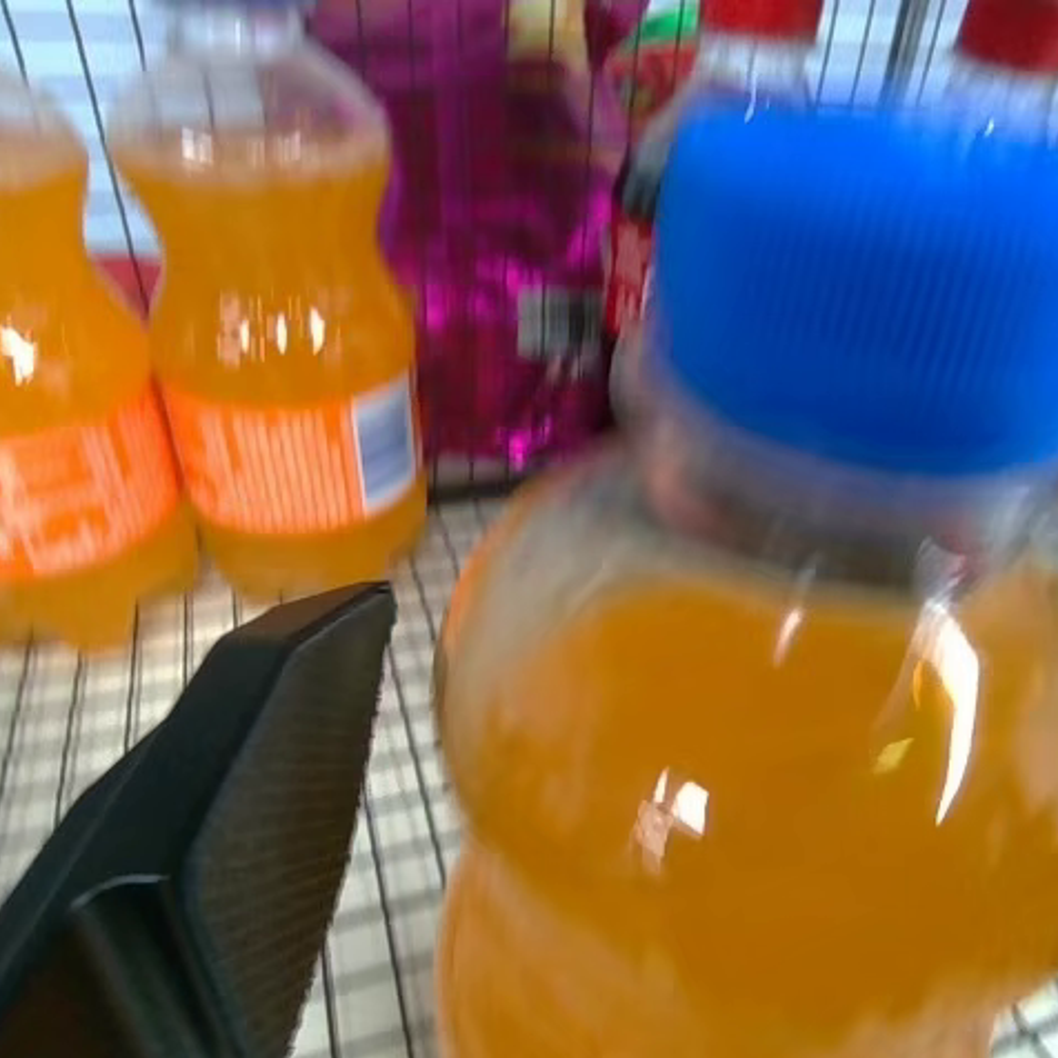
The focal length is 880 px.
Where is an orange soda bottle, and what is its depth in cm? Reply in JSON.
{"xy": [250, 143], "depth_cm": 19.2}
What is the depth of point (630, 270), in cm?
24.9
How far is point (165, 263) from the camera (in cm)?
21.0
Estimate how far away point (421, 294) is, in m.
0.290
